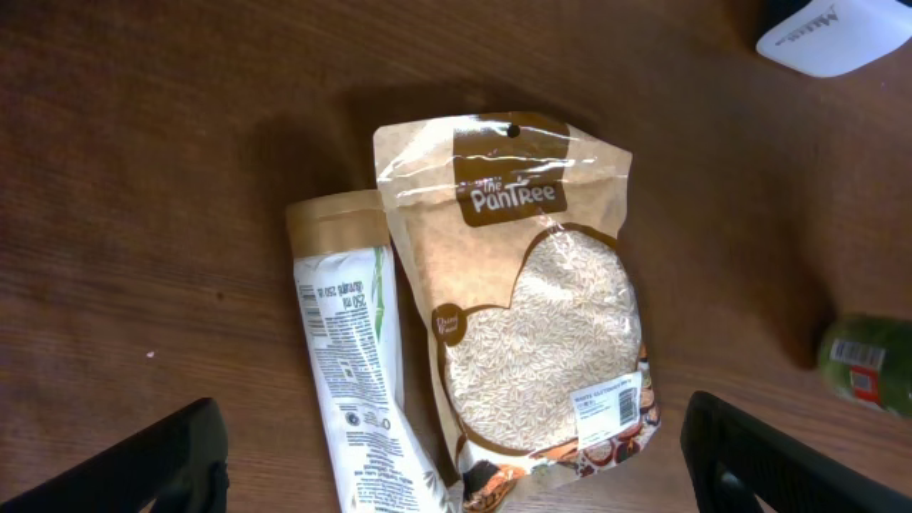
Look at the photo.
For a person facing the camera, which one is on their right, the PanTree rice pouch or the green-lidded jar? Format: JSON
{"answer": "the PanTree rice pouch"}

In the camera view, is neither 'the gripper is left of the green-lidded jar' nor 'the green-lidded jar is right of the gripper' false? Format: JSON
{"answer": "yes"}

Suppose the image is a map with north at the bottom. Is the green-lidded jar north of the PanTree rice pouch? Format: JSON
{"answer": "yes"}

